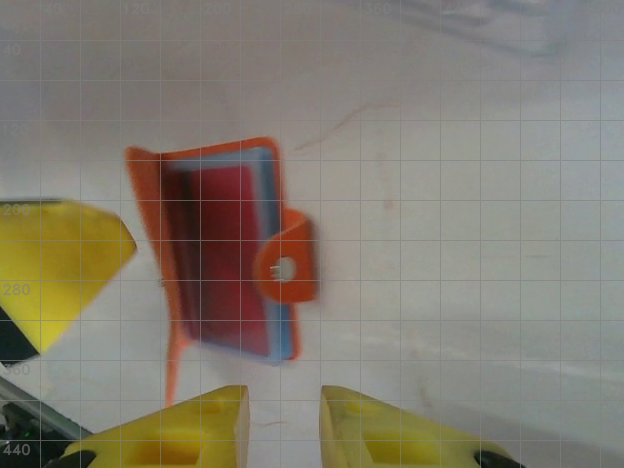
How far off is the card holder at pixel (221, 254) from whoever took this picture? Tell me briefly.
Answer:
About 8.2 inches.
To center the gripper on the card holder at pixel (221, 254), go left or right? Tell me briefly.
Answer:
Left, no doubt.
